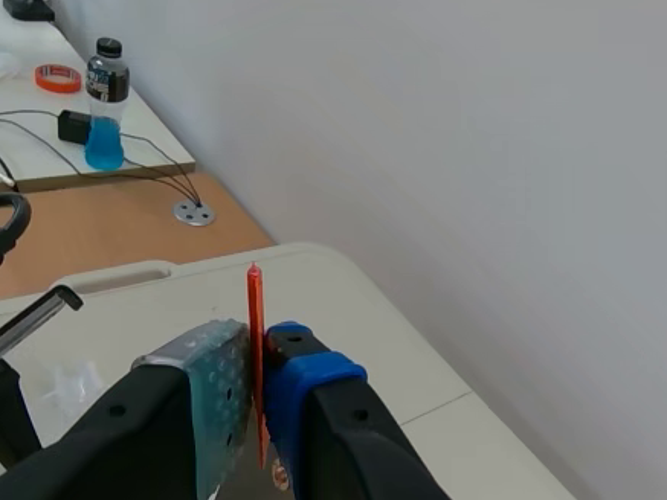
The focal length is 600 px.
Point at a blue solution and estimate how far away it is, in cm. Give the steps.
Pixel: (103, 151)
Endpoints: (104, 118), (104, 169)
Apparent size = 169 − 118 = 51 px
Actual size ≈ 9.1 cm
Depth = focal length × actual size ÷ apparent size = 600 × 9.1 ÷ 51 = 107.1 cm
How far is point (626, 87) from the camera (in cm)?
56.0
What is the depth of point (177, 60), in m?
1.187
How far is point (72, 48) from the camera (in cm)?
139.8
